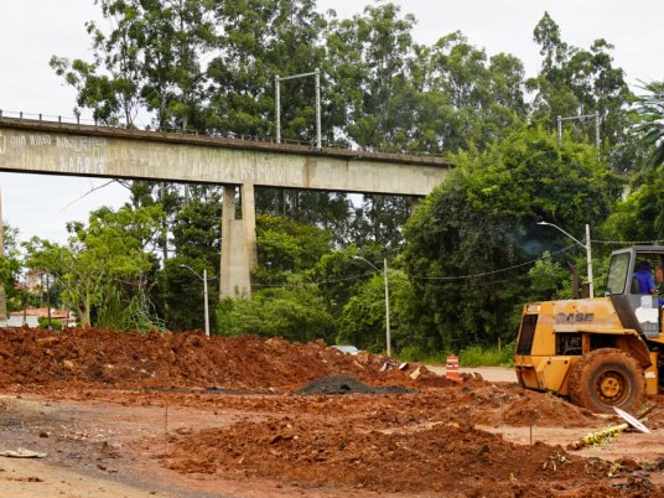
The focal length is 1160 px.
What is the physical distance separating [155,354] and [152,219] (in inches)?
1511

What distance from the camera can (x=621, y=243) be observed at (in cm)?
5947

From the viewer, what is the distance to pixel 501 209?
6421 centimetres

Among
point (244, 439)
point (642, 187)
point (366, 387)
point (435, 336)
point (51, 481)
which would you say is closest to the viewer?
point (51, 481)

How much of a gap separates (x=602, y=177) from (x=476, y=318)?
1080 centimetres

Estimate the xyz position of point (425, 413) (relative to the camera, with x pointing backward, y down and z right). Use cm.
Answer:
(-2304, 327, 186)

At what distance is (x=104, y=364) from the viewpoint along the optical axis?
3234 centimetres

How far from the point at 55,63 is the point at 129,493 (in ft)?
236

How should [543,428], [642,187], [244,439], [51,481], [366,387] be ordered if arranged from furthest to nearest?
[642,187] > [366,387] > [543,428] > [244,439] > [51,481]

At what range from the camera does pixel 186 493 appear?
12934 millimetres

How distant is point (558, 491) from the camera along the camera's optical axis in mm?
12869

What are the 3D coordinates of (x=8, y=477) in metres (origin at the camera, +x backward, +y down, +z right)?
(-13.11, 2.58, -3.66)

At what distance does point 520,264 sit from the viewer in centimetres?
6449

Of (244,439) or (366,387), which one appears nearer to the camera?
(244,439)

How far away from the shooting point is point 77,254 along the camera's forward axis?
212ft

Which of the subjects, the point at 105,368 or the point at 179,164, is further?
the point at 179,164

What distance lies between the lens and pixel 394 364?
39.6 m

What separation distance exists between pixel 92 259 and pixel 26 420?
45365 mm

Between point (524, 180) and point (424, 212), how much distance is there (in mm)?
7246

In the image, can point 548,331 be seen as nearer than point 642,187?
Yes

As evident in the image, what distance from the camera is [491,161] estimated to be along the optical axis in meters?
66.6

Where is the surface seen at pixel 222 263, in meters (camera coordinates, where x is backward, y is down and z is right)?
(-70.27, 0.87, -6.60)

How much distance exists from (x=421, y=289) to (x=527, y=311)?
45.5 meters
